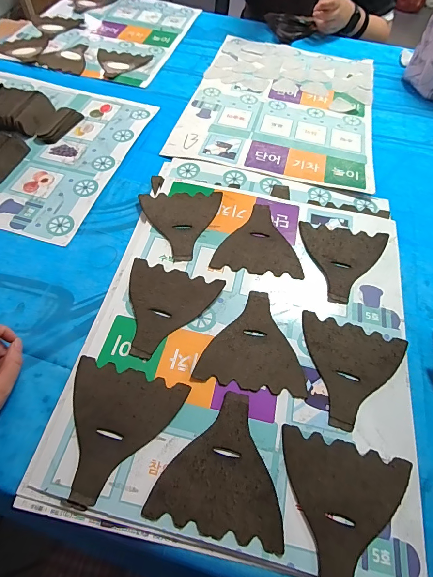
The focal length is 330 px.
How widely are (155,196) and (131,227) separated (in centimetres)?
7.2

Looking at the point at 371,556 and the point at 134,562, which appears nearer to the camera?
the point at 371,556

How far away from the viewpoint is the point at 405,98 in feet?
2.436

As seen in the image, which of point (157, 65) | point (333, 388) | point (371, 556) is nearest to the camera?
point (371, 556)

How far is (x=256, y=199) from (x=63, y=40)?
68.1cm

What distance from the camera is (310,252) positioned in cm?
48.3

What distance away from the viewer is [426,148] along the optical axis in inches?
25.08

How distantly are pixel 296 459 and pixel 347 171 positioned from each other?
1.574 feet

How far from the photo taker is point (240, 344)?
403mm

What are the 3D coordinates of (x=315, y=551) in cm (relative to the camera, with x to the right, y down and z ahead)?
(9.2, 24.5, 30.2)

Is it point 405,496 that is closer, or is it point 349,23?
point 405,496

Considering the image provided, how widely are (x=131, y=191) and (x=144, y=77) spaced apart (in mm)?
360

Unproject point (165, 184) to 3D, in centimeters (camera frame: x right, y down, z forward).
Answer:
(-8.5, -17.4, 54.5)

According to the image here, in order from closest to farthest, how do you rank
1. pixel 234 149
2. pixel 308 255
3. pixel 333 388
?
pixel 333 388 → pixel 308 255 → pixel 234 149

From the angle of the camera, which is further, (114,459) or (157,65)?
(157,65)

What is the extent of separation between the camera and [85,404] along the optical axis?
35.7 centimetres

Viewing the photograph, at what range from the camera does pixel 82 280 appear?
1.466 ft

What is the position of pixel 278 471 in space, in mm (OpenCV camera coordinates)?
(64, 189, 336)

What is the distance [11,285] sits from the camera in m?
0.437

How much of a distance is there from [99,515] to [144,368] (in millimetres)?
145

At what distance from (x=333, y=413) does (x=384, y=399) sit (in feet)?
0.214

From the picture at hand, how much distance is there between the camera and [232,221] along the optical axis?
1.664 feet

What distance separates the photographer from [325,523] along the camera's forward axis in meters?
0.313
